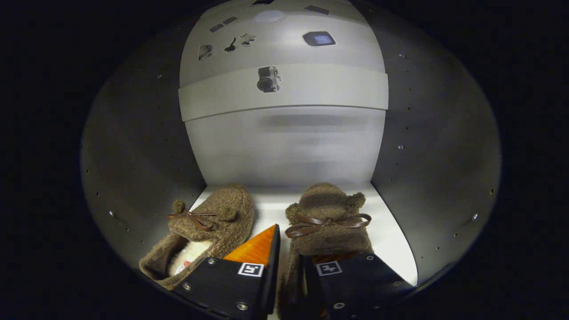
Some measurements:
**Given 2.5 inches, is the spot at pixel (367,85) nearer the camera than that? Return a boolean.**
false

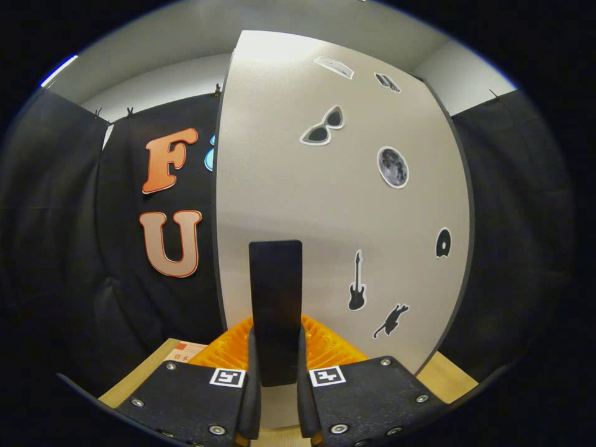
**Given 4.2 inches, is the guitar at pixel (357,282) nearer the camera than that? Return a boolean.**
false

